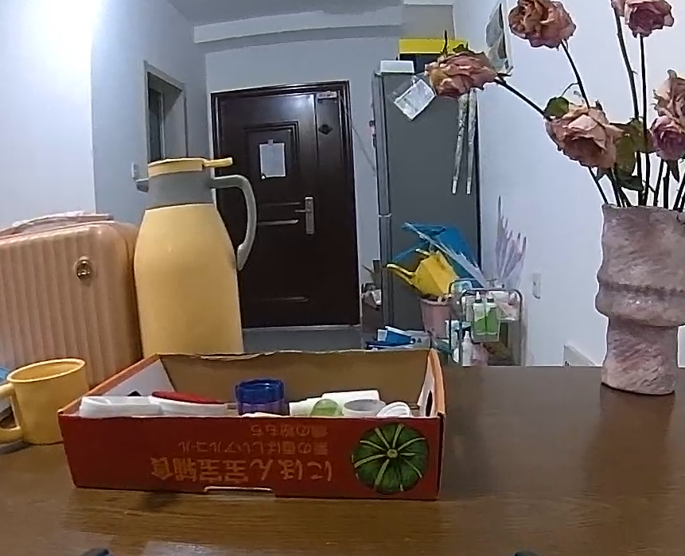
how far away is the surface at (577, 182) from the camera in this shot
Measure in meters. It's 1.593 m away.
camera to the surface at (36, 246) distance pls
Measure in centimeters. The surface at (36, 246) sits about 72.3 cm away.
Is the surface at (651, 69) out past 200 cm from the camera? nope
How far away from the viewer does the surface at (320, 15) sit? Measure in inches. 180.4 in.
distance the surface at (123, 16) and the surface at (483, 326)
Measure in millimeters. roughly 2793 mm
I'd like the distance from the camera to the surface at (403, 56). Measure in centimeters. About 331.5 cm from the camera.
